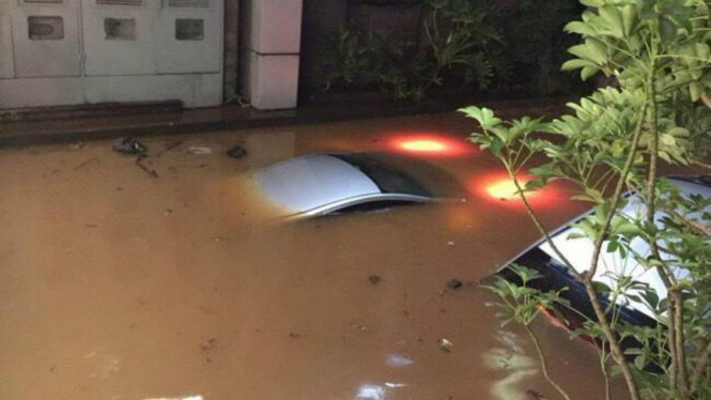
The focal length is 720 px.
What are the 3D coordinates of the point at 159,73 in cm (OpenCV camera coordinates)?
(-188, -122, 690)

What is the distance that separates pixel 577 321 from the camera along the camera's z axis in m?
3.67

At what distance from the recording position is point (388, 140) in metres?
6.90

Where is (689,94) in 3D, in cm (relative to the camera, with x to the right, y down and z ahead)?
(90, -28, 193)

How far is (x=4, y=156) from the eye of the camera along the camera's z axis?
566 cm

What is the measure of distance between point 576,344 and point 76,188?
357 centimetres

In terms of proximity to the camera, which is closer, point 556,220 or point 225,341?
point 225,341

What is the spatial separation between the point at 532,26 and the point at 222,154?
4420 mm

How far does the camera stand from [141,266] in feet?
13.8

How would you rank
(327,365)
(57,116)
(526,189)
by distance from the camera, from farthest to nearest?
(57,116)
(327,365)
(526,189)

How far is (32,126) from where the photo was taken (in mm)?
6141

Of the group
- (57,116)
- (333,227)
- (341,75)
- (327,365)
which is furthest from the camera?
(341,75)

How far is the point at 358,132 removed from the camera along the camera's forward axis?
23.4 feet

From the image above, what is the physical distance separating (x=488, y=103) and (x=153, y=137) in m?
4.00

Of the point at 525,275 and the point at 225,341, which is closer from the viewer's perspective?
the point at 525,275

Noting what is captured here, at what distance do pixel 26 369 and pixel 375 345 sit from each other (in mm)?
1642

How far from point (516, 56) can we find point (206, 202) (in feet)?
17.2

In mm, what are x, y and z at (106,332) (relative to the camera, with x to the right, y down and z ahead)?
(-1239, 657, 3572)

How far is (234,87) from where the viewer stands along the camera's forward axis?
24.8ft

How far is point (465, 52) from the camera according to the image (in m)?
8.62

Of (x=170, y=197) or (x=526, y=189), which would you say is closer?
(x=526, y=189)

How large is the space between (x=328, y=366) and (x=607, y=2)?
232 centimetres

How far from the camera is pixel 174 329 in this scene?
3.64 meters
